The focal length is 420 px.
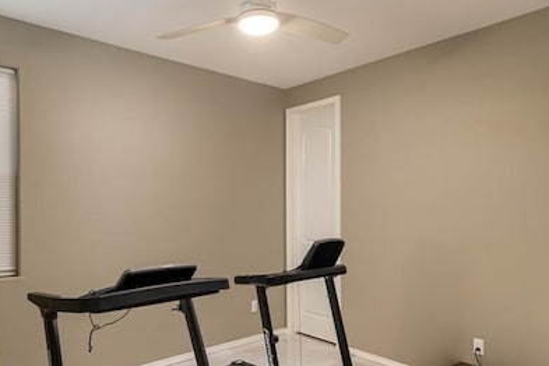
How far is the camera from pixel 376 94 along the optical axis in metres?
3.91

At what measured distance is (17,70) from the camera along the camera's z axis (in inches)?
113

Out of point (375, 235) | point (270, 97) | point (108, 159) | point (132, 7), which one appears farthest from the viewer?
point (270, 97)

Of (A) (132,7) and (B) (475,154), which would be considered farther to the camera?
(B) (475,154)

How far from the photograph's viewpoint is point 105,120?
3279mm

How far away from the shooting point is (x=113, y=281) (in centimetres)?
322

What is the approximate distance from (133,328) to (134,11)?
2.41 meters

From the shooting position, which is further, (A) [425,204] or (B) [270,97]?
(B) [270,97]

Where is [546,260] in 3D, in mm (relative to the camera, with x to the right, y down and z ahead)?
(1762, 514, 2908)

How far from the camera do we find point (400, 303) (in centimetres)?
364

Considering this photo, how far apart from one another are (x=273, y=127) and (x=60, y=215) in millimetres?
2391

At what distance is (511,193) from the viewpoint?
3.08m

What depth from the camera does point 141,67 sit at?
3531mm

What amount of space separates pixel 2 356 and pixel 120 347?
2.82 feet

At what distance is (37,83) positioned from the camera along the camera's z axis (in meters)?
2.94

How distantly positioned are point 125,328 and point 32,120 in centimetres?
175

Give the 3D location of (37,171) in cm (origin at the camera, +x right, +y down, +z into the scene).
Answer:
(-171, -9, 290)

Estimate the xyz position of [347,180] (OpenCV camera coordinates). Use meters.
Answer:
(0.67, -0.01, 4.10)

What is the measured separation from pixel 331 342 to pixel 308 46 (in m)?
2.82

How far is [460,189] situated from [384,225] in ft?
2.30

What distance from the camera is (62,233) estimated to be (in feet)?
9.79

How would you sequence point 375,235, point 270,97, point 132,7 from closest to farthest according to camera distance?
point 132,7, point 375,235, point 270,97

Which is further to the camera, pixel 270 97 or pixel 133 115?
pixel 270 97
